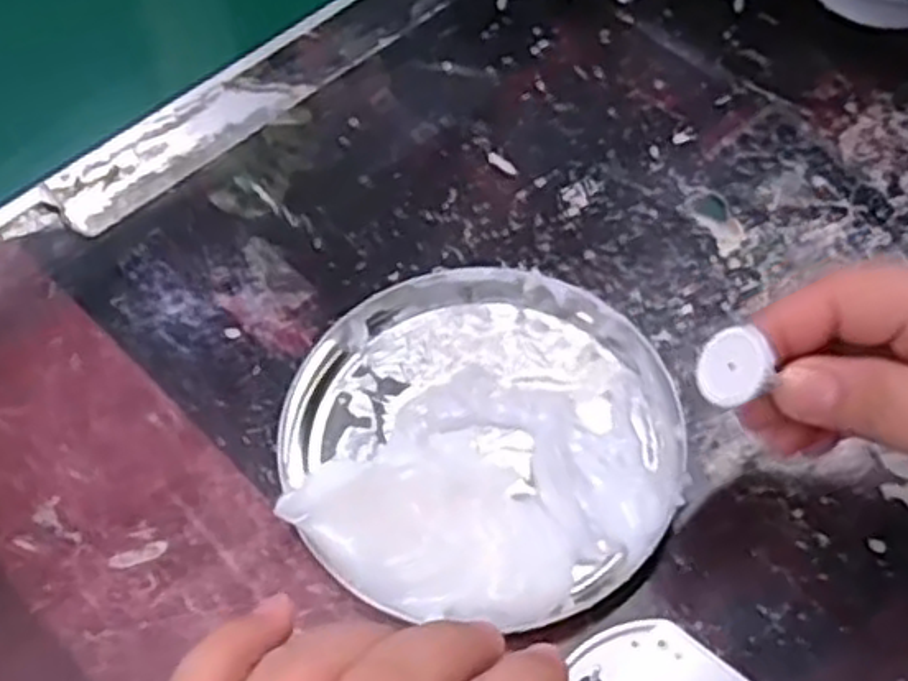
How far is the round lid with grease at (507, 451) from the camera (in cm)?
31.4
